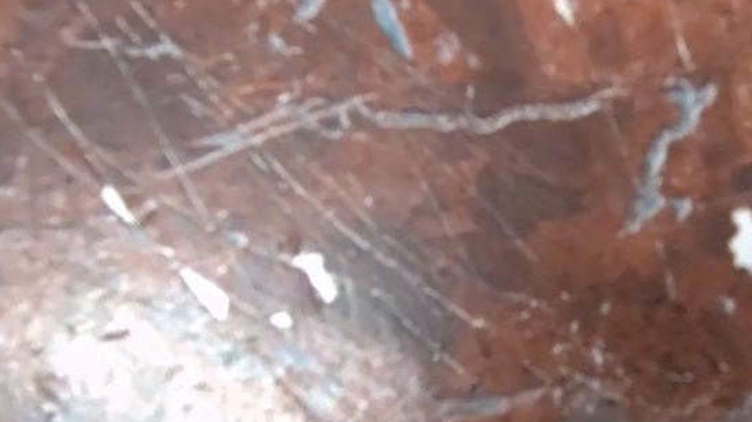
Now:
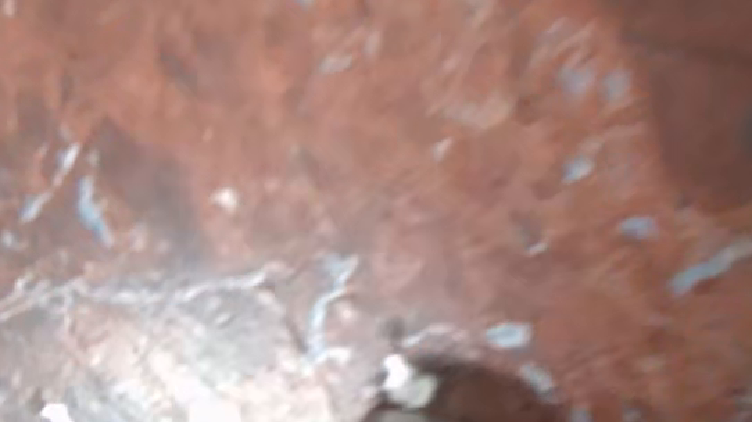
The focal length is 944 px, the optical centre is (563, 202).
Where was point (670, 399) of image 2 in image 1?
out of view
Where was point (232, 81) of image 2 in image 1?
out of view
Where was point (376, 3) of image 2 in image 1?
out of view
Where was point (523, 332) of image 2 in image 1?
out of view
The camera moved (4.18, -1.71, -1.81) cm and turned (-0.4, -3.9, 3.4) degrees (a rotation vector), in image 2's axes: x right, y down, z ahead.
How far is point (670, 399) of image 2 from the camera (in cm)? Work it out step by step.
Match in image 1: out of view, so can't triangulate
Depth by eye ≈ 10.2 cm
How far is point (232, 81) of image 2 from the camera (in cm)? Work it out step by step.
Match in image 1: out of view, so can't triangulate
Depth by eye ≈ 10.1 cm
